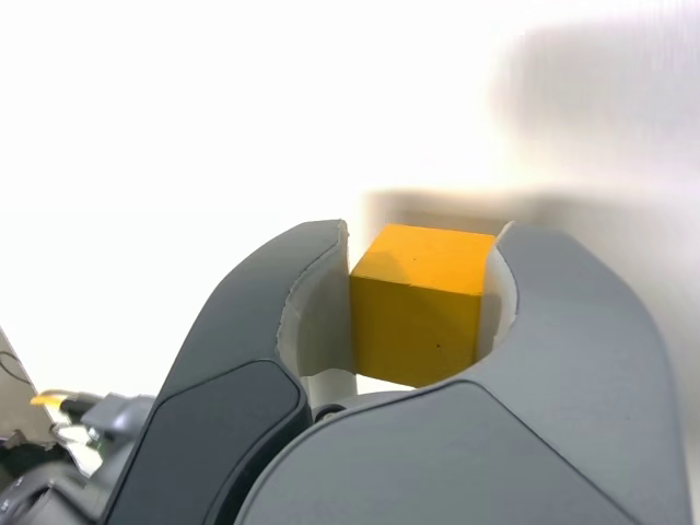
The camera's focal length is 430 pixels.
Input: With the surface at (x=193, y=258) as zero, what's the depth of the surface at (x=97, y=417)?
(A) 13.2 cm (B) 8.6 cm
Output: B
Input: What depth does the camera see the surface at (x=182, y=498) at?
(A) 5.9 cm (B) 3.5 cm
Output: A
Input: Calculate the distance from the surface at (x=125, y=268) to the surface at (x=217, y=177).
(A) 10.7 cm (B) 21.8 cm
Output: A
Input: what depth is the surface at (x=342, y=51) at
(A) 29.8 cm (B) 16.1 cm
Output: B
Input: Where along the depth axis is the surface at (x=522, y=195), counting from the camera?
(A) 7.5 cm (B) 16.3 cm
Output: B
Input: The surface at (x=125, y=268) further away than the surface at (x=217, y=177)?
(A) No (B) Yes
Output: B
